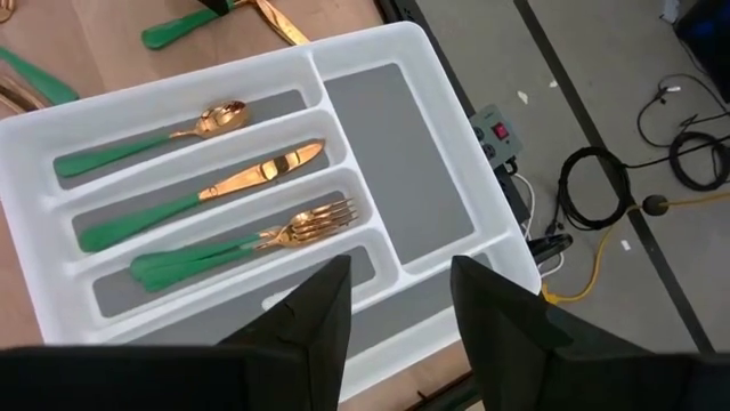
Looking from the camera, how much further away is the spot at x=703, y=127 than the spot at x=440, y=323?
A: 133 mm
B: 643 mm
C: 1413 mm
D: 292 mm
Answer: C
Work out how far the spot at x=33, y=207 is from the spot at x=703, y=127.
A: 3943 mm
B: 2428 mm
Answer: B
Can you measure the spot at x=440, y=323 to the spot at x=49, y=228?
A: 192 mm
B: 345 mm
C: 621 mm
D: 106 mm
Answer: B
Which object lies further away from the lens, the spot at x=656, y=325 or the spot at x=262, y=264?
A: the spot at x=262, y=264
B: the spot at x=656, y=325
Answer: B
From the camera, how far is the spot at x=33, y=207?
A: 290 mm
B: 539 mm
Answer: A
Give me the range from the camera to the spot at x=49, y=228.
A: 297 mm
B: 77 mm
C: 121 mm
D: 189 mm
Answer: A
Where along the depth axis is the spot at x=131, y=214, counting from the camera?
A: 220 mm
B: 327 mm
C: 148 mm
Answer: B
